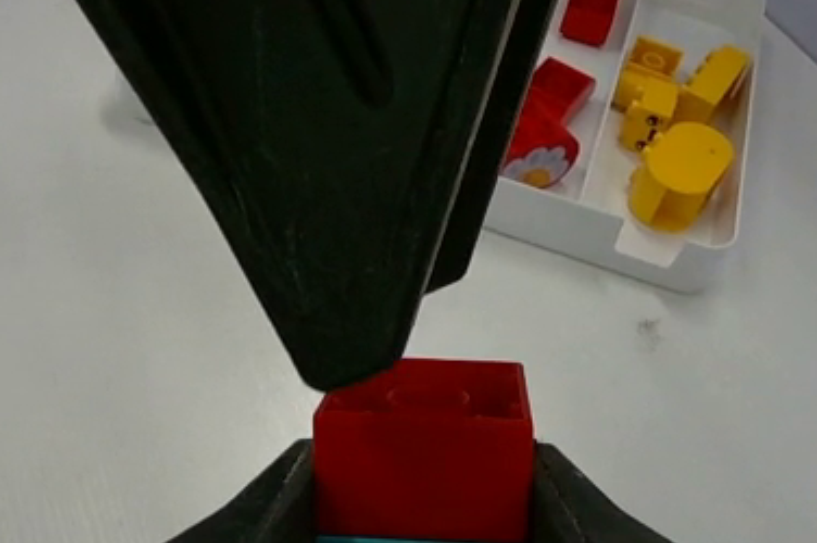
<question>From the viewpoint of someone looking back toward the camera, is the shallow white plastic tray at x=581, y=218 on their right or left?
1. left 2. right</question>
<answer>1</answer>
<question>Would the part of the shallow white plastic tray at x=581, y=218 be in the half of this photo touching the neighbouring image if the neighbour went on the right?
1. no 2. yes</question>
<answer>2</answer>
